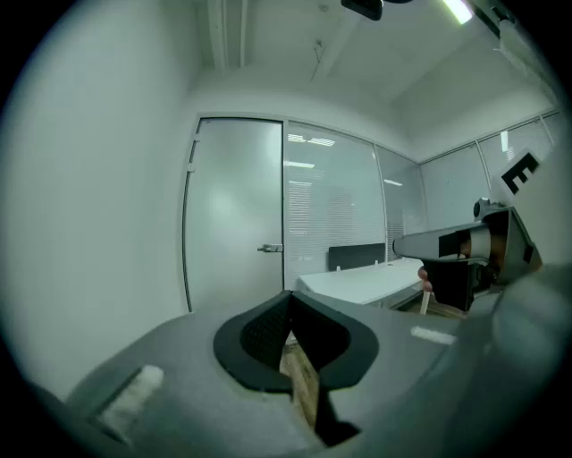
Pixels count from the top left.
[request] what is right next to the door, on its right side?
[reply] a glass partition is right next to the door.
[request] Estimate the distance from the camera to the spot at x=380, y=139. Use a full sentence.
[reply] The estimated depth of the spot at x=380, y=139 from the camera is 5.0 feet.
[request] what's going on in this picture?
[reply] it's a fisheye view from a gripper in a white office-like room, with a closed door, glass partitions, a white desk and another gripper-like device held up on the right.
